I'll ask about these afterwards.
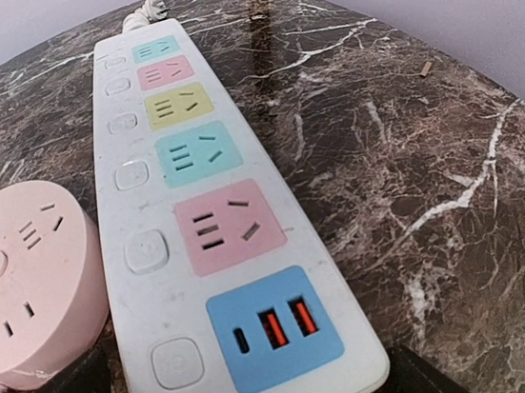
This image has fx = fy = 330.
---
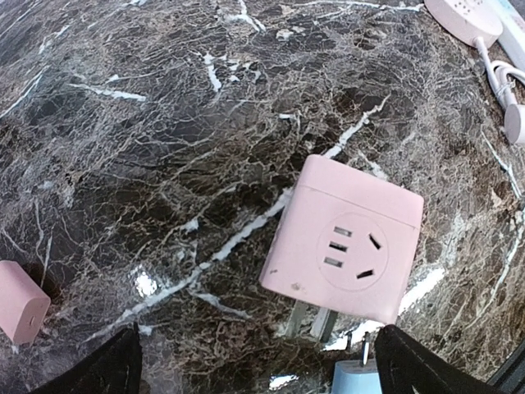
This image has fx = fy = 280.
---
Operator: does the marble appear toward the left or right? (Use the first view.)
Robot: Right
